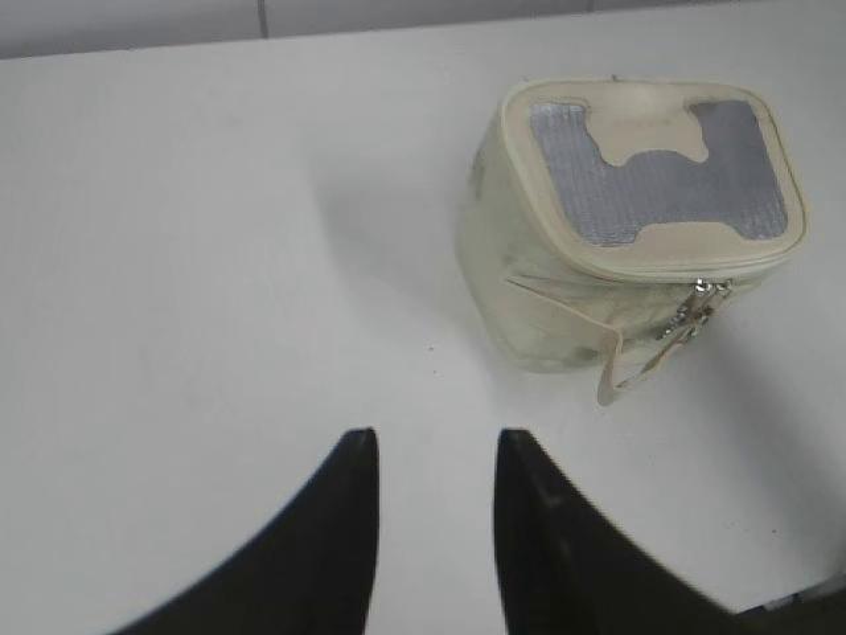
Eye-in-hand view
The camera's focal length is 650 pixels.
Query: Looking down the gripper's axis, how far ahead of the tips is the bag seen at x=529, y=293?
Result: I'd say 280 mm.
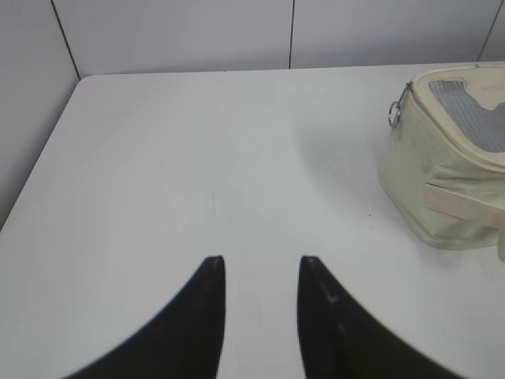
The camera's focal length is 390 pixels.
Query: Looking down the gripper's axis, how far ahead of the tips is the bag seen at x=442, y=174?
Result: I'd say 263 mm.
